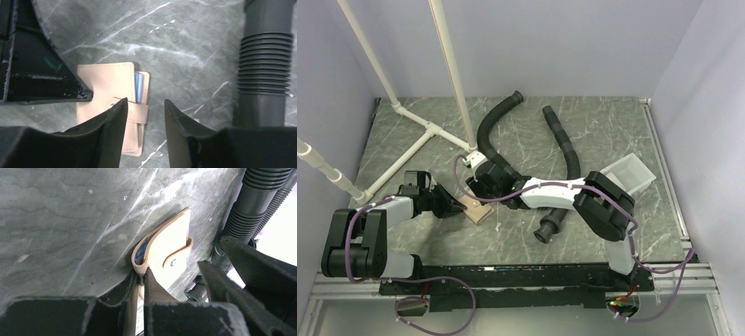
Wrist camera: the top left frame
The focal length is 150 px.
| the credit cards at [138, 87] left/right from fingers | left by 9 mm |
| forward reach from the jaw tips to the credit cards at [138, 87] | 31 mm |
